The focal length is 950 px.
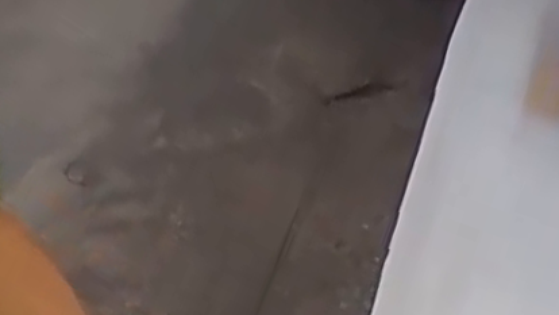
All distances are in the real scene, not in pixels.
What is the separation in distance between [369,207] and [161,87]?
22.20 inches

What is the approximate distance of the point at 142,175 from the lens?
1.66m

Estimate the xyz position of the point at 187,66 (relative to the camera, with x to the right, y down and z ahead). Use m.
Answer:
(-0.184, -0.181, 1.918)

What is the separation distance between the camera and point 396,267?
533 mm

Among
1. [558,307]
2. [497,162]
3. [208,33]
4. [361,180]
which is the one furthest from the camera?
[208,33]

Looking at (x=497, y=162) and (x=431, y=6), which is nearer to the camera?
(x=497, y=162)

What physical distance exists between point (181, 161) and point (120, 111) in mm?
209

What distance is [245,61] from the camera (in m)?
1.80

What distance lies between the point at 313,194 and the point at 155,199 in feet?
0.91

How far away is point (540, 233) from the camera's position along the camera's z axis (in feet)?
1.74

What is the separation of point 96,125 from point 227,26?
31.2cm

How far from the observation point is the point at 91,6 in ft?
6.25

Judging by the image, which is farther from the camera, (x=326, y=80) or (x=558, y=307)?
(x=326, y=80)

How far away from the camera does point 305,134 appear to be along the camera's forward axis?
1.73 metres

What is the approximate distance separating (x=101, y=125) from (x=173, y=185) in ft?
0.80

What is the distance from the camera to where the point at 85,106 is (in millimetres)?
1797

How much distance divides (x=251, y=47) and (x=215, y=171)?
28.1 centimetres

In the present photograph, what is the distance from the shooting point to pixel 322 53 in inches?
67.98

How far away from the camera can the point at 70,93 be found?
181.9 centimetres

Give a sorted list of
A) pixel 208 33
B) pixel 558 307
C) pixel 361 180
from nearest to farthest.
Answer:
1. pixel 558 307
2. pixel 361 180
3. pixel 208 33

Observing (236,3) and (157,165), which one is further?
(236,3)

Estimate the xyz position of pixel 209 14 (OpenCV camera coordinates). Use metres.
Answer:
(-0.136, -0.281, 1.885)

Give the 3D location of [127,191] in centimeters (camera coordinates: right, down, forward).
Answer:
(-26.1, 5.9, 165.3)
